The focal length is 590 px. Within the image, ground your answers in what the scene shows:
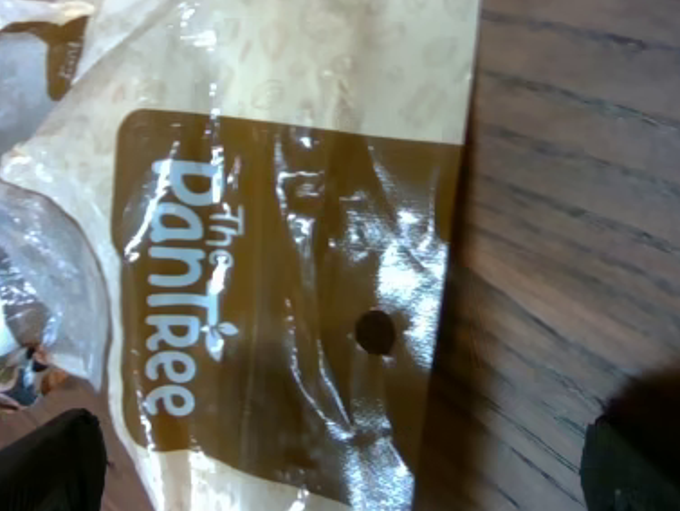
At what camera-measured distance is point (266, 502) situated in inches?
4.48

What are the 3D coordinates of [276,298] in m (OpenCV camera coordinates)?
(-0.011, 0.008, 0.106)

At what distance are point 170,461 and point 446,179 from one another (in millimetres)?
76

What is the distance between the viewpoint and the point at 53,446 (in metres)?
0.082

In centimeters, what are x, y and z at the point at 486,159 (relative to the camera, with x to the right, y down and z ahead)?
(2.5, -1.6, 9.7)

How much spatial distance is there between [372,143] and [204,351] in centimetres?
5.0

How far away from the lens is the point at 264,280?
0.349ft

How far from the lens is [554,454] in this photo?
0.103 metres

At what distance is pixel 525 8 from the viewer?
8.7cm

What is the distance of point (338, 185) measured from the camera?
10.0cm

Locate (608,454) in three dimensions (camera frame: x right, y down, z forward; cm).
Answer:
(4.0, 2.9, 8.7)

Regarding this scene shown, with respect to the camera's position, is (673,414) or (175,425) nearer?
(673,414)

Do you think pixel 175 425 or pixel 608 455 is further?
pixel 175 425

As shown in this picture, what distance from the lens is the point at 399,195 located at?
3.92 inches

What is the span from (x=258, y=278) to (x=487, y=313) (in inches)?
1.63

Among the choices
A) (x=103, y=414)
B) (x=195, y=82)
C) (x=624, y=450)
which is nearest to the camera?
(x=624, y=450)

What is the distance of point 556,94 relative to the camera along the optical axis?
0.287ft

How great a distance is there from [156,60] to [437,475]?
9.9 cm

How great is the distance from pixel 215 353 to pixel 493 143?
63mm

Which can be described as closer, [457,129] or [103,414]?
[457,129]

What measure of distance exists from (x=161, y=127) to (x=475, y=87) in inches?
2.21

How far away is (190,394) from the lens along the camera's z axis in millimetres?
113

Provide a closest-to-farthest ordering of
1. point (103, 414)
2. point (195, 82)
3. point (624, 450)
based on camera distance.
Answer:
point (624, 450)
point (195, 82)
point (103, 414)
